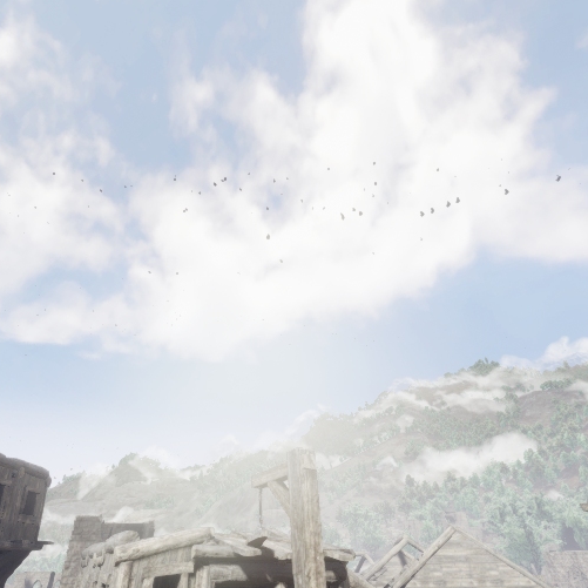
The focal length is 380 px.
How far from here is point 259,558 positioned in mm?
9817

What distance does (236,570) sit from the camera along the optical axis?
30.8ft

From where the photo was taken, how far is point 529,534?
5467 cm

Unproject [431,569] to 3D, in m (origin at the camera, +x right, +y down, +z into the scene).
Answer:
(7.32, 15.14, 19.82)

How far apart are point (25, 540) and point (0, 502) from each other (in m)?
2.04

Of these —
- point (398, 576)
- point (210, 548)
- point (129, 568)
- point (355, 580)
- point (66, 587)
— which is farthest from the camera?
point (66, 587)

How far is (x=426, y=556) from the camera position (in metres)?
20.1

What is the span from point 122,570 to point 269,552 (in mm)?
3821

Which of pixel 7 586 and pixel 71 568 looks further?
pixel 7 586

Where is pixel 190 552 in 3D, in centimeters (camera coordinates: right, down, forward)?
(-282, 700, 929)

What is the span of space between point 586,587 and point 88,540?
183 ft

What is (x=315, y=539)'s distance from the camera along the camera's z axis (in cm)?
437

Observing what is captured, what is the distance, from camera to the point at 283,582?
990 centimetres

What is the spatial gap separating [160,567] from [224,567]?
1705 millimetres

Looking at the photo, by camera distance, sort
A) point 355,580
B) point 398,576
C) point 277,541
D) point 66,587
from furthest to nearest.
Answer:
point 66,587
point 398,576
point 355,580
point 277,541

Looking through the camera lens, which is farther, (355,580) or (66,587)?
(66,587)

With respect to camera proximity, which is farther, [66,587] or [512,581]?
[66,587]

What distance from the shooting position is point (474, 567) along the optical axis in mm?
20002

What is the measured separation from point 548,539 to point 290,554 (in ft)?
217

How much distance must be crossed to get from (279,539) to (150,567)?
168 inches

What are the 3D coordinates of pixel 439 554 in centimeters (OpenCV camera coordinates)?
(789, 1456, 2027)

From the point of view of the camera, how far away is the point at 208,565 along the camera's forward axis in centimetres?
923

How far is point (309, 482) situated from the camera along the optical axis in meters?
4.76
